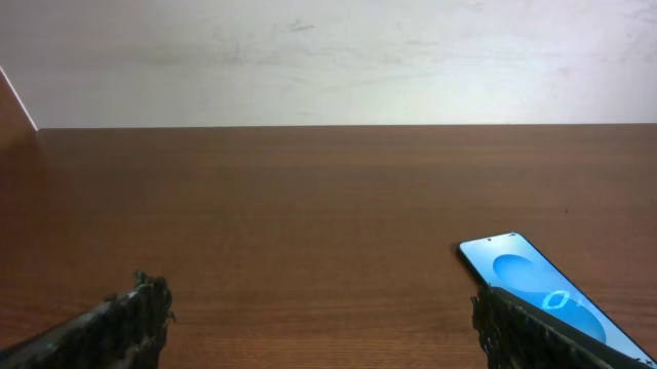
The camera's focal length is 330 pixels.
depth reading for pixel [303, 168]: 50.0 cm.
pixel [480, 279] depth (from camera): 31.4 cm.
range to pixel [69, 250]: 35.7 cm.
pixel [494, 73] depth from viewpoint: 57.3 cm.
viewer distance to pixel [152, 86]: 59.5 cm.
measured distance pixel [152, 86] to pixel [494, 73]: 60.4 cm.
